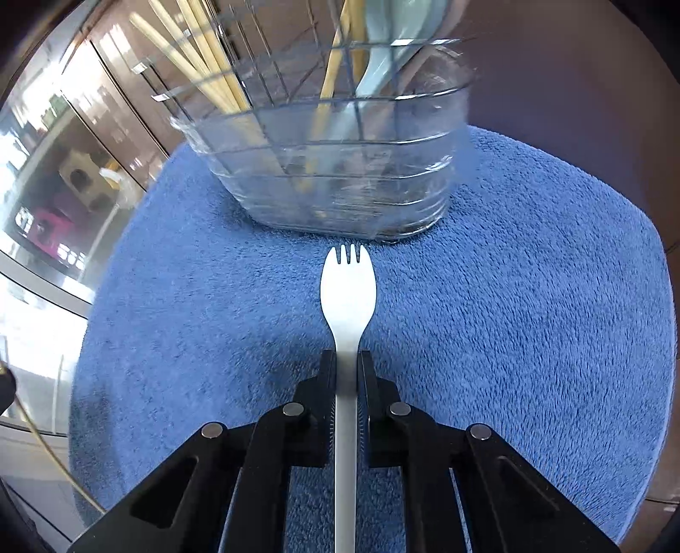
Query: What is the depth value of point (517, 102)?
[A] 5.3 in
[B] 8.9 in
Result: A
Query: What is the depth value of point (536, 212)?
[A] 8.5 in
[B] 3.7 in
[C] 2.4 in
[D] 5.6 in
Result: D
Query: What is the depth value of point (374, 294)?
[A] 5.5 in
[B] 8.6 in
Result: A
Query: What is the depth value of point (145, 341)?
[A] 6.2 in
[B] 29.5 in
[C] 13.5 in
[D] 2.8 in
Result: A
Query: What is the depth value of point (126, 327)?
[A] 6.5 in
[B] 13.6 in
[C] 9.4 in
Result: A
